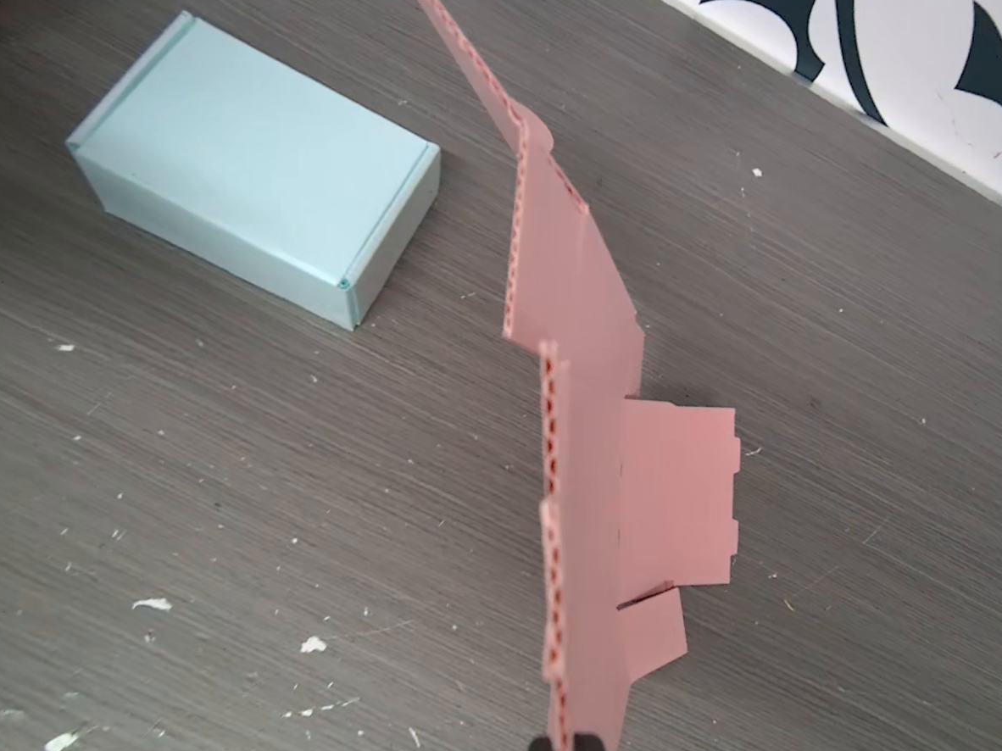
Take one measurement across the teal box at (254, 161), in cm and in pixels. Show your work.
Real size ≈ 11.1 cm
Endpoints: (203, 258), (301, 74)
Apparent size = √((301 - 203)² + (258 - 74)²) = 208 px
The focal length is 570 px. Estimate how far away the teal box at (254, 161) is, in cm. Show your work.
Depth = focal length × real size / apparent size = 570 × 11.1 / 208 = 30.4 cm
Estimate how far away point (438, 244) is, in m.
0.355
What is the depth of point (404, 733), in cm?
27.7
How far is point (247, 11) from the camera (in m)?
0.375
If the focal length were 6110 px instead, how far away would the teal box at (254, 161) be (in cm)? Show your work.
Depth = focal length × real size / apparent size = 6110 × 11.1 / 208 = 326.1 cm
